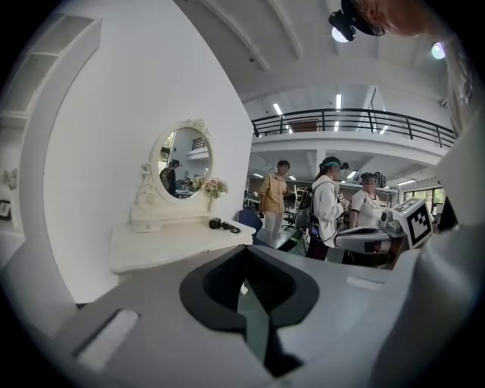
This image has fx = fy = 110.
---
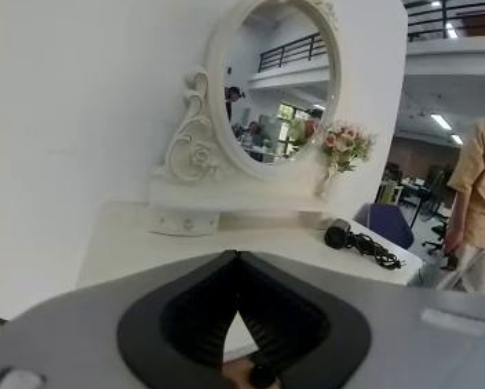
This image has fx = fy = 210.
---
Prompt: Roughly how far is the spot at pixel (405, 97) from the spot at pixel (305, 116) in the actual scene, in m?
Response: 4.1 m.

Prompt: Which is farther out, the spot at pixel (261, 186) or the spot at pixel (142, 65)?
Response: The spot at pixel (261, 186).

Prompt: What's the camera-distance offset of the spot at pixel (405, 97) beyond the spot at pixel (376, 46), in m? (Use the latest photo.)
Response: 2.4 m.

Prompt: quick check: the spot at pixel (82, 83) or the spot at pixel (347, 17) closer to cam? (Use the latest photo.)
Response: The spot at pixel (82, 83).

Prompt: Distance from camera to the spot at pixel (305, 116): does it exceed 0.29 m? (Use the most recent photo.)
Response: Yes.

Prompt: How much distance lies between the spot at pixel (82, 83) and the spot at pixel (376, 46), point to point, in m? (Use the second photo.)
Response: 1.2 m.

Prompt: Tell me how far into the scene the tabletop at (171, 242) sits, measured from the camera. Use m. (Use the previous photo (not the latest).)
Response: 0.5 m.

